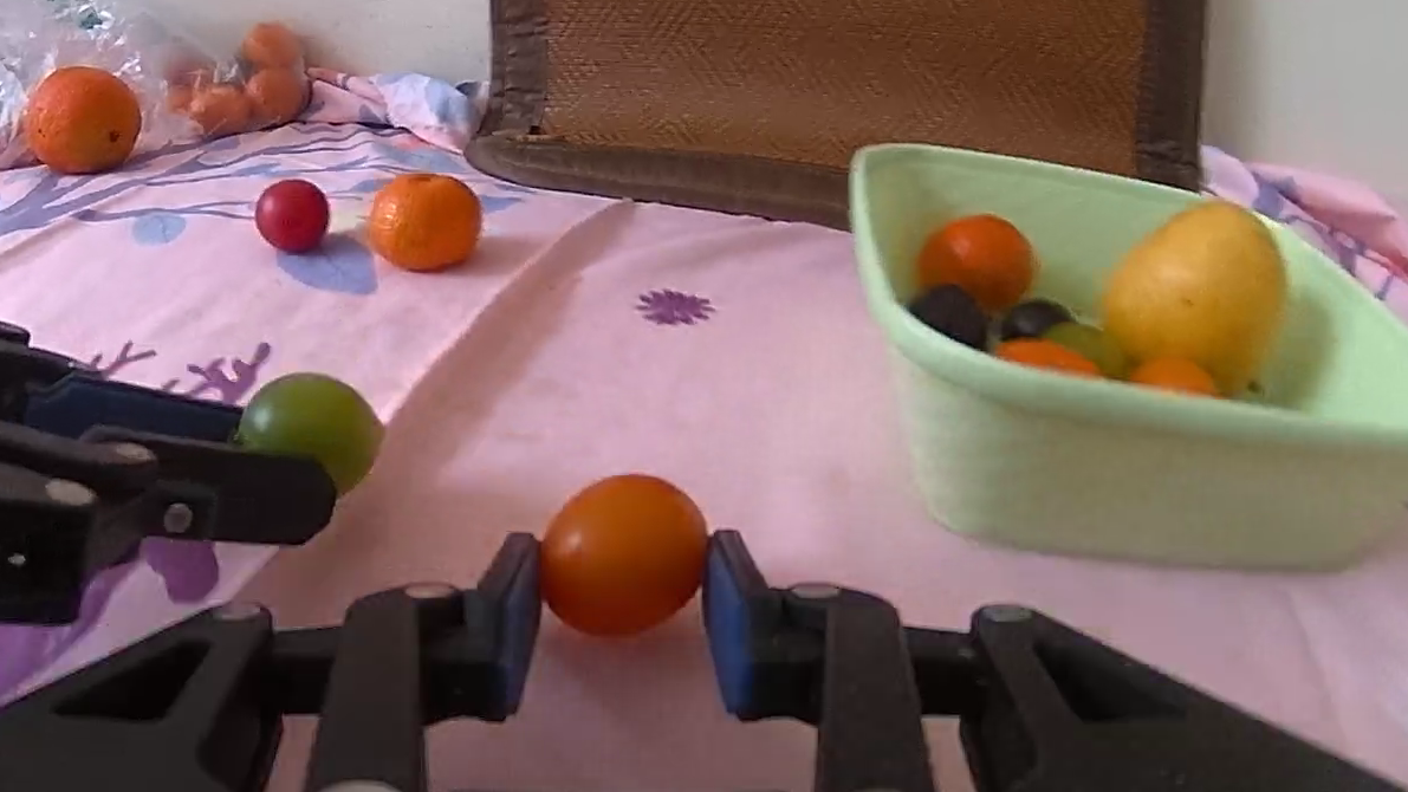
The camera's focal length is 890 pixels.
Does the part of the light green plastic basket at column 1023, row 459 lie within pixel columns 0 to width / 2?
no

If the arm swaps the places of the green tomato at column 299, row 415 and the yellow fruit at column 1200, row 293, which way does the yellow fruit at column 1200, row 293 travel in the image, left or right?
left

If pixel size alone were used to judge real size, would that method overestimate or underestimate the yellow fruit at column 1200, row 293 relative to the orange at column 425, row 218?
overestimate

If the orange at column 425, row 218 were slid straight toward the yellow fruit at column 1200, row 293, would it move right or left across the image?
right

A vertical line starts at the photo's centre and slides sideways. To reach a side edge without ever crossing the green tomato at column 299, row 415, which way should it slide, right or left?
right

To blur out the orange at column 425, row 218 for privacy, which half of the image can stay sharp, left or right?
right

